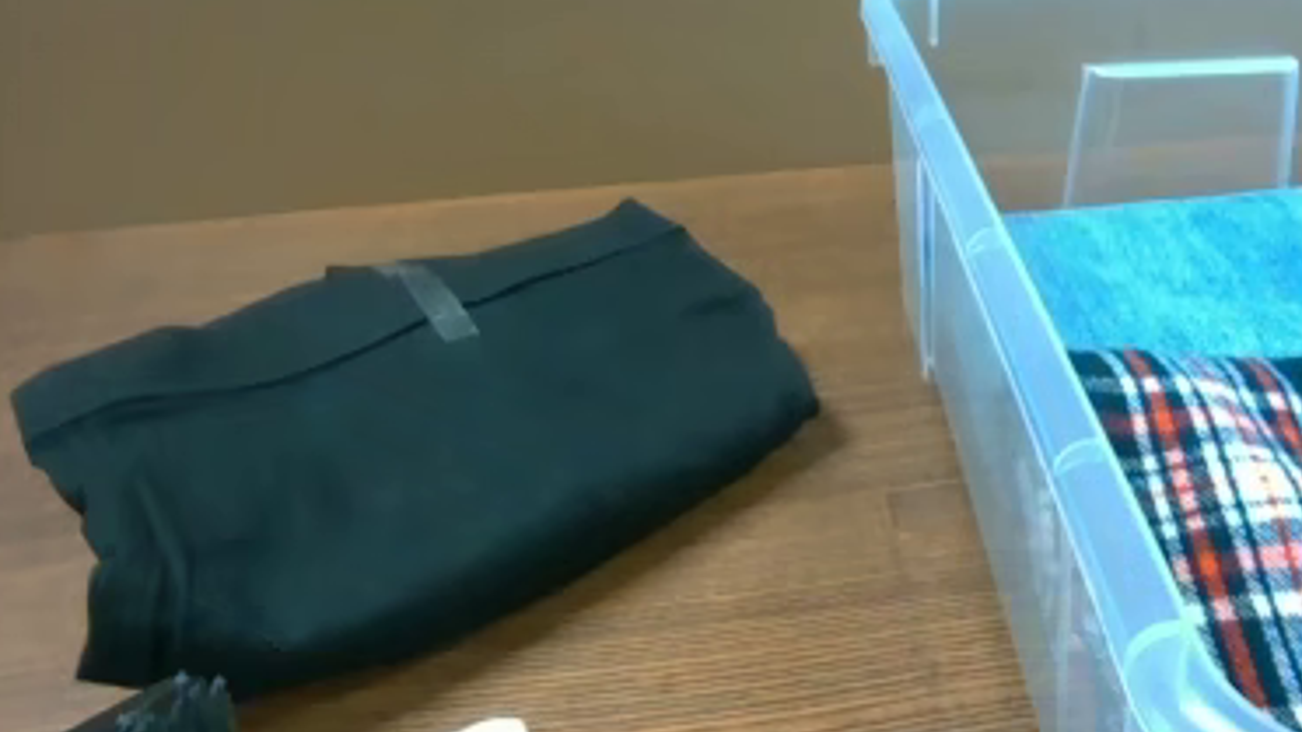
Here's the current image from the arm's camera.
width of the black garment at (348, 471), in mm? About 220 millimeters.
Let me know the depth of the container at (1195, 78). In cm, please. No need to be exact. About 47 centimeters.
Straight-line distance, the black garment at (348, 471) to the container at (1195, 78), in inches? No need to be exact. About 14 inches.
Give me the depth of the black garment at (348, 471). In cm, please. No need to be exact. About 34 centimeters.
